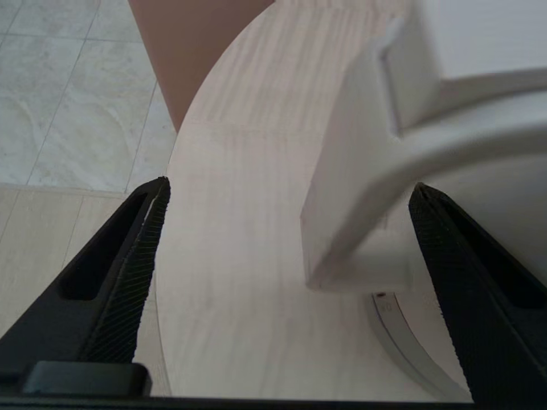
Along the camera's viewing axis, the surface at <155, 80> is 126.3 cm out.
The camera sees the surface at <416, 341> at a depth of 21.3 cm.
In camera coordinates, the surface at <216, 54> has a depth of 57.7 cm.
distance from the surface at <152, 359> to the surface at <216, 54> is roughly 74.3 cm
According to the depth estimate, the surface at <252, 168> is 25.8 cm from the camera.
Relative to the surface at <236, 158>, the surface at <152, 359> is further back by 66.0 cm.
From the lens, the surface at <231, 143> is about 26.6 cm away.
